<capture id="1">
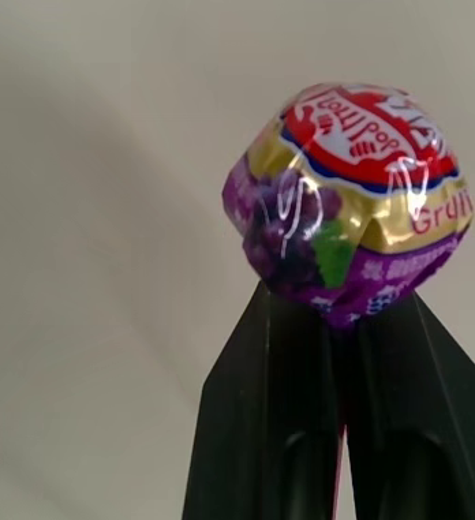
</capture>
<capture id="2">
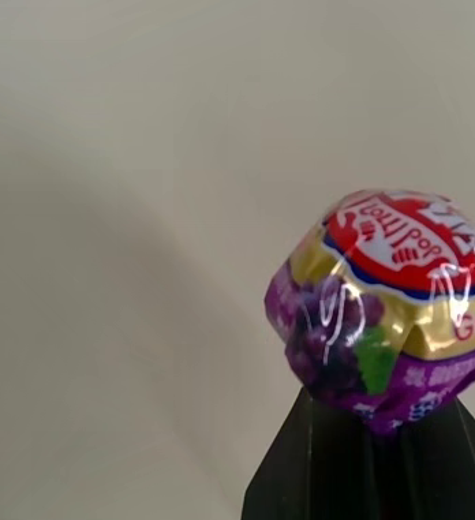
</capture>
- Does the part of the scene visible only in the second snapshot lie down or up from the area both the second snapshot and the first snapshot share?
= up
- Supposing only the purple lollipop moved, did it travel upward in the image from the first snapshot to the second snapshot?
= no
